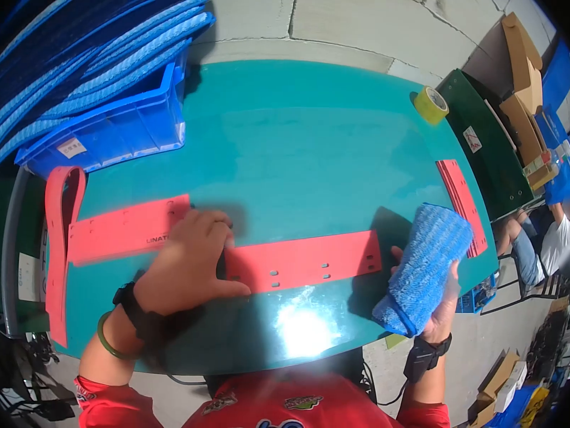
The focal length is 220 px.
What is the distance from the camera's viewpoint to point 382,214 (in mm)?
333

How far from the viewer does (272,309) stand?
10.48 inches

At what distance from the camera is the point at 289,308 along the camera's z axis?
0.884 ft

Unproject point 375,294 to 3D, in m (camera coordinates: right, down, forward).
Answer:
(0.136, 0.119, 0.291)

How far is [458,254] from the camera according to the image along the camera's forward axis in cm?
20.0

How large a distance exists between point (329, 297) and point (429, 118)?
21.13 inches

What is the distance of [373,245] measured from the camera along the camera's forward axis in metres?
0.308

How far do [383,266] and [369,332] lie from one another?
0.334 feet

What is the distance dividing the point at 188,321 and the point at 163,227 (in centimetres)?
12.8

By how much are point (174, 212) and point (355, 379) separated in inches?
19.86

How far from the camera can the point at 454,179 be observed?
1.223 feet

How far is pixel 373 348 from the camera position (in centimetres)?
93.2

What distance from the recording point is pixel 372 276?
0.976 ft

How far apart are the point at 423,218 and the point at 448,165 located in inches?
10.76

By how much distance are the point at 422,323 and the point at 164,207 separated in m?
0.352

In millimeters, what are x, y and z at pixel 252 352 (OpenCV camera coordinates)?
(-42, 181, 245)

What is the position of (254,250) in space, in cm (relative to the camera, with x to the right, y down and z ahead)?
(-3.9, 4.7, 27.8)

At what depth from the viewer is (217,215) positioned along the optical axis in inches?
10.11
